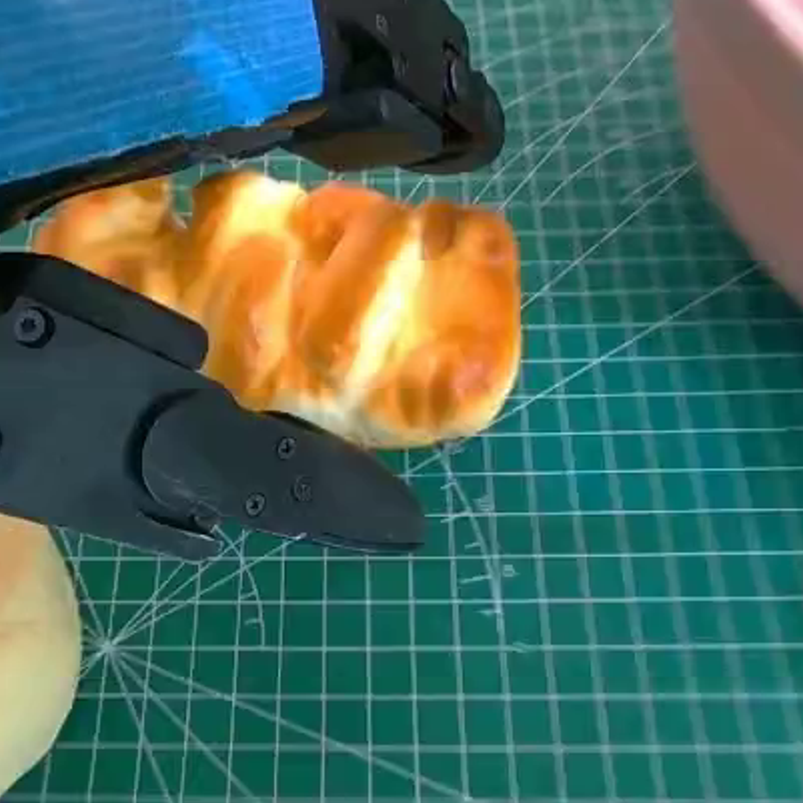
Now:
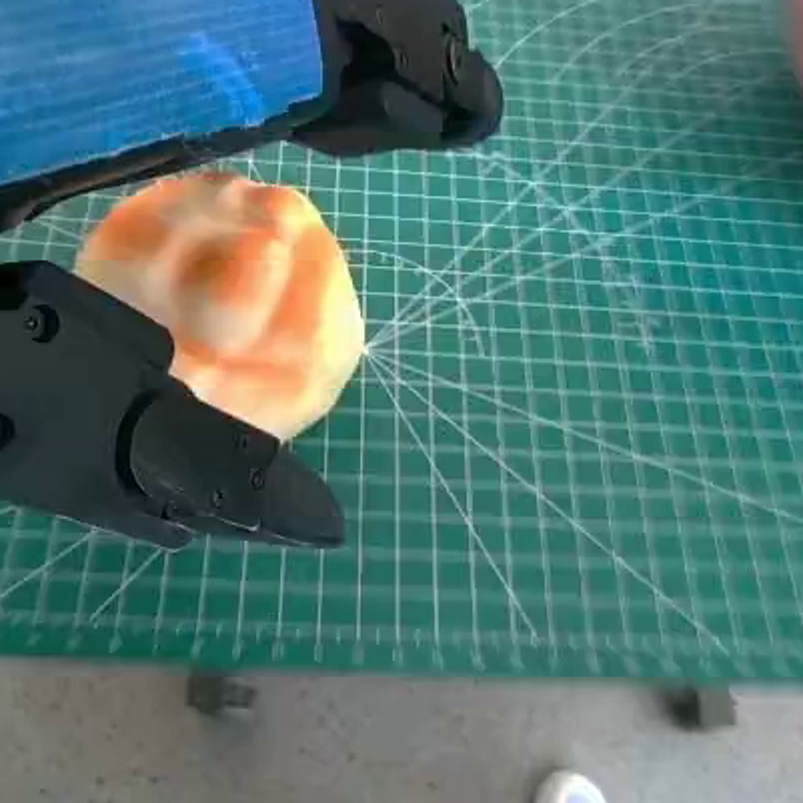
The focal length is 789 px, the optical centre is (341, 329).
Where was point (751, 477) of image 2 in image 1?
out of view
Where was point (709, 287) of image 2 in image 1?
[599, 508]
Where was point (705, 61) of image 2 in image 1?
[615, 147]
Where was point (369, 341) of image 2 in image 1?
[117, 634]
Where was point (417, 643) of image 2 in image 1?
out of view
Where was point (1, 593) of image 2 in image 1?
out of view
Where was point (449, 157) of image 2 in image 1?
hidden
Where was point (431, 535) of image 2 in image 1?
out of view
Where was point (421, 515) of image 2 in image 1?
out of view
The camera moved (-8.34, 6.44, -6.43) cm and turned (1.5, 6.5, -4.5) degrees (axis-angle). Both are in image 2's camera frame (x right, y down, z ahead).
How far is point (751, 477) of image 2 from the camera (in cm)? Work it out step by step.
In image 1: out of view, so can't triangulate
Depth ~ 22.1 cm
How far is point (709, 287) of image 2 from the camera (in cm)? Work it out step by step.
In image 1: (599, 508)
Lens distortion: small
Without the rotation = (599, 508) rotated by (-1.5, -6.5, 4.5) degrees = (489, 540)
Disparity in y = 540 - 287 = 253 px
Pixels from centre = 540 - 329 = 211 px
Depth = (focal length * move down - pixels from centre * move ahead) / disparity = (789 * 6.44 - 211 * (-6.43)) / 253 = (5081.16 - (-1356.73)) / 253 = 6437.89 / 253 = 25.4 cm
